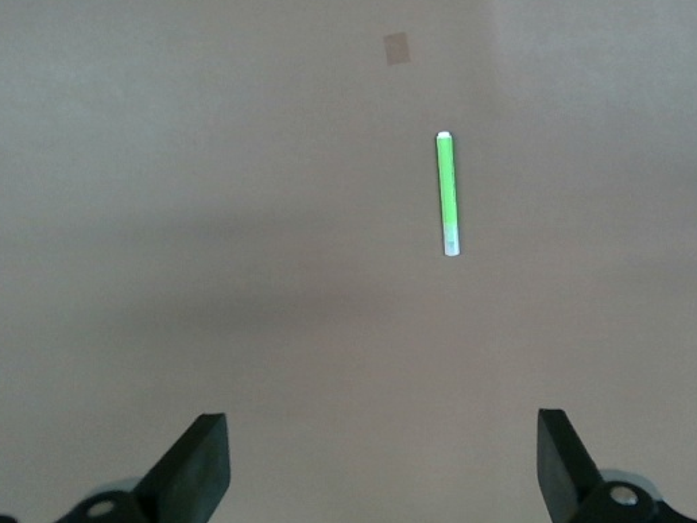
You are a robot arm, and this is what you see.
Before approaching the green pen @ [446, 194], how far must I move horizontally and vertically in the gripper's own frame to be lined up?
Right by 40mm / up by 57mm
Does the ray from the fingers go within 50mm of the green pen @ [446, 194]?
No
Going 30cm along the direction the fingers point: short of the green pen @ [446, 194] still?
Yes
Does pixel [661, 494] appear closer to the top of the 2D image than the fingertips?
No
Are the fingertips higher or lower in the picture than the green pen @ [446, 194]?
Lower
